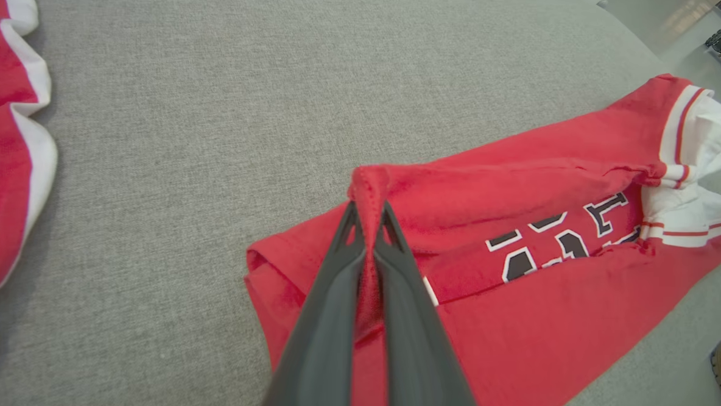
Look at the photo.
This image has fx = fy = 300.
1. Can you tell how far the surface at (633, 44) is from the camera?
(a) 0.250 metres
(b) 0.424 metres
(b) 0.424 metres
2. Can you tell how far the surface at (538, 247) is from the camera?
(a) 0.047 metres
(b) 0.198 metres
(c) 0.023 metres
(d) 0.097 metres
(b) 0.198 metres
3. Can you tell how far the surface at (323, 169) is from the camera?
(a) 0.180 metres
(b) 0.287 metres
(a) 0.180 metres
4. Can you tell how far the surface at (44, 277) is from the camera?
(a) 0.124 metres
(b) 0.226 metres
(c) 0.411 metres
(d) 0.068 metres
(a) 0.124 metres
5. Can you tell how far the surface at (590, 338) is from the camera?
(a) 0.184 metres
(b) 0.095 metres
(a) 0.184 metres
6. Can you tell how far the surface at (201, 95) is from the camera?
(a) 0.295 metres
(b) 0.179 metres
(b) 0.179 metres
